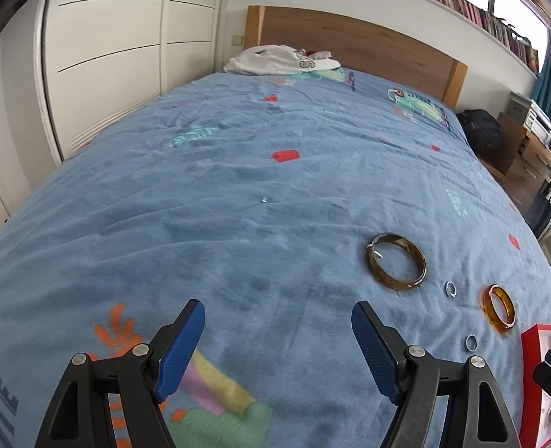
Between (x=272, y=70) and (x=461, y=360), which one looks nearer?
(x=461, y=360)

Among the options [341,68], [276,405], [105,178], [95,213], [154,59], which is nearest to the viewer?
[276,405]

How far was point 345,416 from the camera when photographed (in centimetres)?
12.5

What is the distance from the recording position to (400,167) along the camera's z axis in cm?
41.1

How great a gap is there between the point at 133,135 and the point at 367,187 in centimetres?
47.1

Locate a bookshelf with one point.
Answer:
(480,13)

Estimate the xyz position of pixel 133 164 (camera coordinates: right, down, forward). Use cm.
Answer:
(-22.9, -10.0, 31.9)

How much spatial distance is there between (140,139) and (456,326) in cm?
58.9

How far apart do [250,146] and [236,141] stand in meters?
0.032

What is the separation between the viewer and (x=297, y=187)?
0.992 feet

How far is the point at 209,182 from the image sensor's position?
0.291 metres

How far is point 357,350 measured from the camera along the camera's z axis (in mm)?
163

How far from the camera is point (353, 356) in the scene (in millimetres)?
159

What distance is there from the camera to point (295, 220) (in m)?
0.257

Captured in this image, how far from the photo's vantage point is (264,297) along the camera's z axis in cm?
18.9

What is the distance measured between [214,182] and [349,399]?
0.920ft

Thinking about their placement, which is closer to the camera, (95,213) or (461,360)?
(461,360)

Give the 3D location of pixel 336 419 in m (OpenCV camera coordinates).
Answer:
(0.045, 0.144, 0.123)
